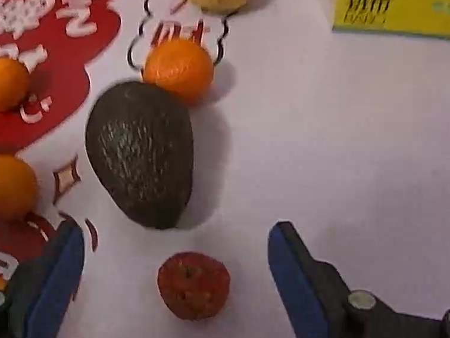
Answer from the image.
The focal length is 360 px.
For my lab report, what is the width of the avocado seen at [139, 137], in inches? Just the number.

2.1

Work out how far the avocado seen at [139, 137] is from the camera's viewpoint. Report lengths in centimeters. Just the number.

16.8

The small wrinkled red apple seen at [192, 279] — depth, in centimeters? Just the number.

14.4

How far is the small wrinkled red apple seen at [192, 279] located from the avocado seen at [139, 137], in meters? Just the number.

0.068

